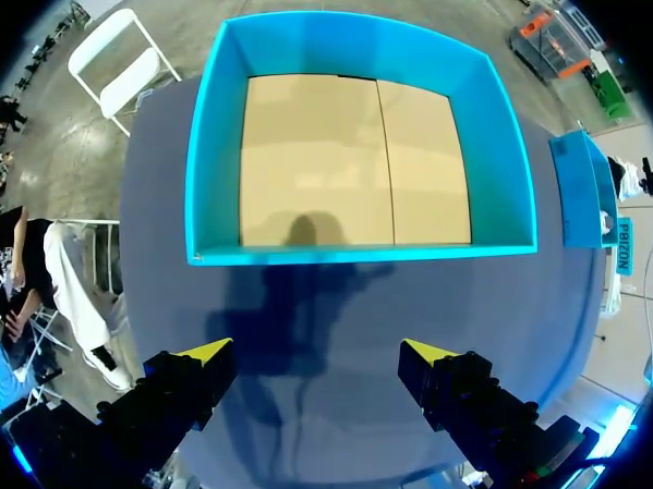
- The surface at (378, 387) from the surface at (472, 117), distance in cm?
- around 47.3 centimetres
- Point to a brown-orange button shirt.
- brown-orange button shirt not found
